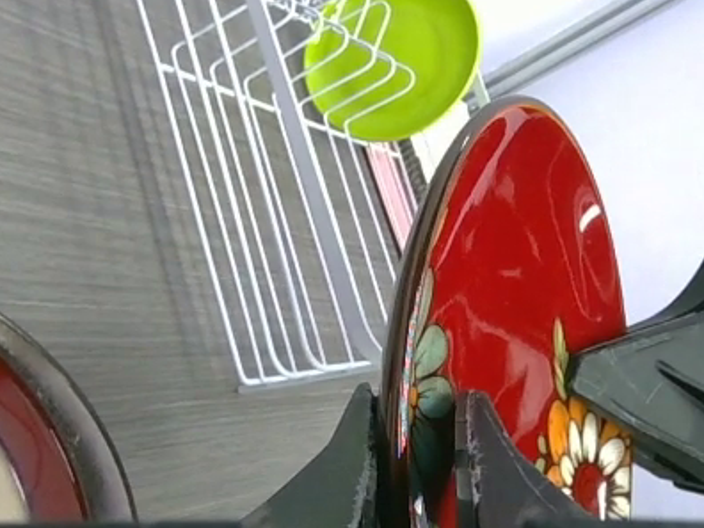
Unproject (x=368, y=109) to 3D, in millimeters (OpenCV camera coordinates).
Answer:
(15, -122, 570)

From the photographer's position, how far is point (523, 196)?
0.186 metres

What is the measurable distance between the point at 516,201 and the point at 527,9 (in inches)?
28.47

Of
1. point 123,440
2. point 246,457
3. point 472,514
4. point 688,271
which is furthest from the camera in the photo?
point 688,271

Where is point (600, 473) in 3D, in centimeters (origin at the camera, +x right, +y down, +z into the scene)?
(8.1, 6.9, 21.7)

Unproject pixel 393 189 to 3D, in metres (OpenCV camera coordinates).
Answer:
(0.040, -0.068, 0.650)

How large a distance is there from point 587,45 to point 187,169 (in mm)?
618

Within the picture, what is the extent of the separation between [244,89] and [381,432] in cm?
44.5

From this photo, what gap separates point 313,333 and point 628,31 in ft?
2.025

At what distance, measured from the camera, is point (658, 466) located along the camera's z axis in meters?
0.237

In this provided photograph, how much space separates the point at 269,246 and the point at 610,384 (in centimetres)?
30.3

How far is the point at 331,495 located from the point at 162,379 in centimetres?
29.1

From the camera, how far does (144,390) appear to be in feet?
1.153

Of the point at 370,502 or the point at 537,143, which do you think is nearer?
the point at 370,502

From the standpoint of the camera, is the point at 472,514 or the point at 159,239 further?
the point at 159,239

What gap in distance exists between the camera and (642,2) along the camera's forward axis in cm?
82.4

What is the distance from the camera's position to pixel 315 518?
0.262 ft

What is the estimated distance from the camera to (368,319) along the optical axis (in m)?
0.537

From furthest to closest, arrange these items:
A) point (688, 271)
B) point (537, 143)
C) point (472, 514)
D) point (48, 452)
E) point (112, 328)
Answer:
point (688, 271)
point (112, 328)
point (48, 452)
point (537, 143)
point (472, 514)

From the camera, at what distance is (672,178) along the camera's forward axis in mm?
785

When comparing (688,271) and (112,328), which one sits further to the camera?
(688,271)

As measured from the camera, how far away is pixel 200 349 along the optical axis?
0.391 m

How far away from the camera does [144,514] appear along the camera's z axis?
322 millimetres
